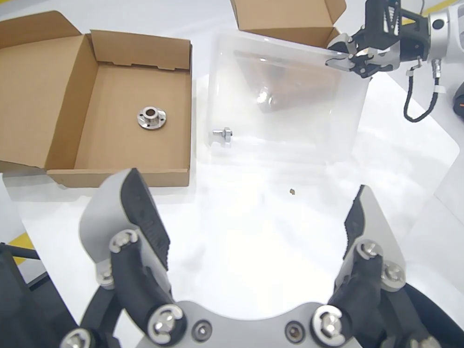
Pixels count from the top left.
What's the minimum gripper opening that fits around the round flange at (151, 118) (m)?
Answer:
Around 0.057 m, I'd say.
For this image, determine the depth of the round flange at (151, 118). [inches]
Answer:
I'd estimate 17.5 in.
